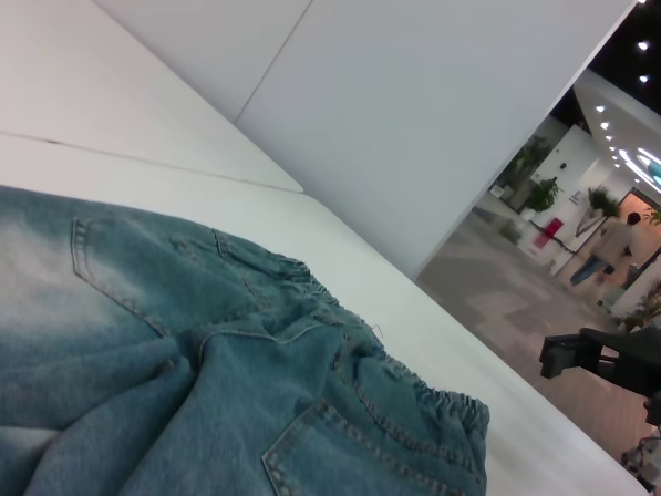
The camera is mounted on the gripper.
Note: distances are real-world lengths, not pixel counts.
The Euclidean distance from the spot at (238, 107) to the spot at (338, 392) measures 28.7 inches.
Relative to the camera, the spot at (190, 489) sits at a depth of 11.8 inches.
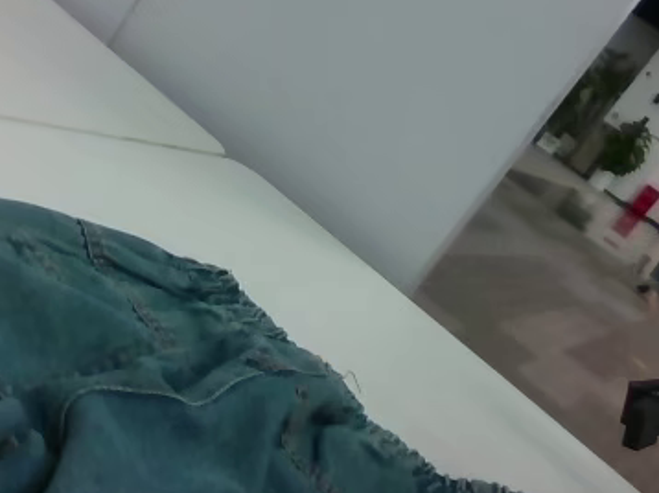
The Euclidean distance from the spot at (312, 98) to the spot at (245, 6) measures 4.4 inches.
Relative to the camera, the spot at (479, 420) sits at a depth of 30.6 inches.
